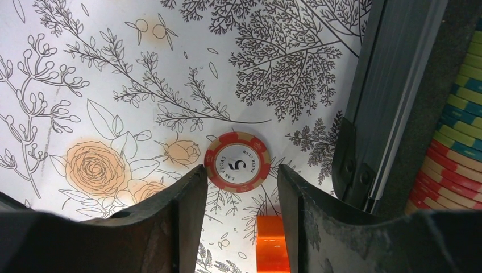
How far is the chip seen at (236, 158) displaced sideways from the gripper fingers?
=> 0.3 cm left
